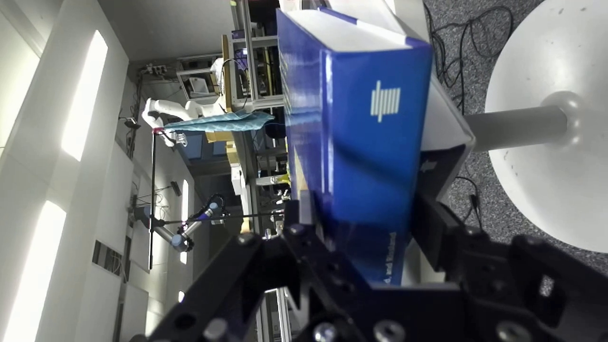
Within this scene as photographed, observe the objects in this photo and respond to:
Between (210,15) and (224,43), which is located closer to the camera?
(224,43)

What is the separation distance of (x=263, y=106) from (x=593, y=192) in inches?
61.35

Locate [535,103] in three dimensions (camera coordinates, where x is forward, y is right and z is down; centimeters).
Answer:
(89.6, 64.9, -18.4)

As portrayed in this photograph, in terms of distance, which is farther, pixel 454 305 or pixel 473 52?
pixel 473 52

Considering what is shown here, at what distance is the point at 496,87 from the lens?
1012mm

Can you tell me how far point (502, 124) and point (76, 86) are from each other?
325.9cm

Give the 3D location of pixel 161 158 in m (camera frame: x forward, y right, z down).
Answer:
(4.666, -1.980, -0.173)

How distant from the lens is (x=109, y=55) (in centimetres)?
358.4

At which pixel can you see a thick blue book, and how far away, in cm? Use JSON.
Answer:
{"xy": [375, 118], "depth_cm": 10.9}

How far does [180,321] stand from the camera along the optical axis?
0.084 m

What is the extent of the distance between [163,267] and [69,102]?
2541mm

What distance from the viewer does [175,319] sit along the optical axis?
0.270 ft

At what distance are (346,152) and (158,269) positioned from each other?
188.71 inches

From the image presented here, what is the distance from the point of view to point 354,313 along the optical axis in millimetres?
80

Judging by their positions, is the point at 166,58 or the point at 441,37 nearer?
the point at 441,37

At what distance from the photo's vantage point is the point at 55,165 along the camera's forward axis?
243.1 centimetres

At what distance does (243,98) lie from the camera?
2.757 metres

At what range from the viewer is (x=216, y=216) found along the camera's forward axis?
3912 mm
